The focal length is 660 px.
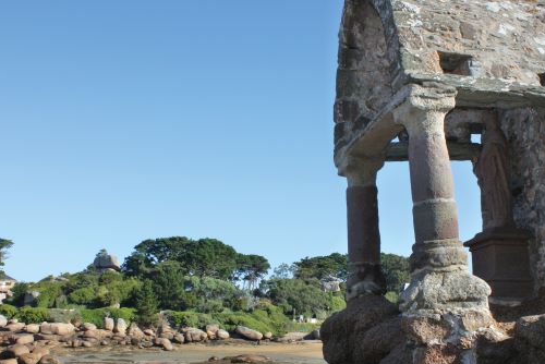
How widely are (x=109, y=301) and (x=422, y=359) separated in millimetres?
41025

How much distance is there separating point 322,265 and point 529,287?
217 feet

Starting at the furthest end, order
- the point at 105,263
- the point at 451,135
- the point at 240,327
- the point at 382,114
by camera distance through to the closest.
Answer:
1. the point at 105,263
2. the point at 240,327
3. the point at 451,135
4. the point at 382,114

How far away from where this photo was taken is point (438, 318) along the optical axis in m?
5.42

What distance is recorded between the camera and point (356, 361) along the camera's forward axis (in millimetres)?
6570

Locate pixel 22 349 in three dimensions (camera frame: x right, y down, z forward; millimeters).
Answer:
(-8903, 5956, 23342)

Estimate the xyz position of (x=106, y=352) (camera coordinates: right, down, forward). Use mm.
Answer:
(-7766, 7971, 30624)

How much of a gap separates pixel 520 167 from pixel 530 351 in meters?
3.85

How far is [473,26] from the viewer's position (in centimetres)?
715

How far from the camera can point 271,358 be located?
2819 cm

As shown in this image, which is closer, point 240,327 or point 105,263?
point 240,327

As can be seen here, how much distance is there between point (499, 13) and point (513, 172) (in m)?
2.04

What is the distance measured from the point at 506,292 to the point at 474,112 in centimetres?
252

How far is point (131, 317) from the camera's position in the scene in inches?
1610

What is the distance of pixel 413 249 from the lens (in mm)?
6303

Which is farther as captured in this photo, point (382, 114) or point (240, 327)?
point (240, 327)

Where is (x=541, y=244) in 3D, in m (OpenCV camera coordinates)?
(3.15, 0.73, 7.70)

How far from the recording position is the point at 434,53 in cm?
674

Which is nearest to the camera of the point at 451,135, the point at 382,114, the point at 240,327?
the point at 382,114

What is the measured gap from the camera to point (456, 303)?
5.63 m

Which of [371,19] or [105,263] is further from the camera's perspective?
[105,263]

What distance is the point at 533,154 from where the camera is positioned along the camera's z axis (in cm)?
789

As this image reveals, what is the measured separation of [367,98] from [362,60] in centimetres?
54
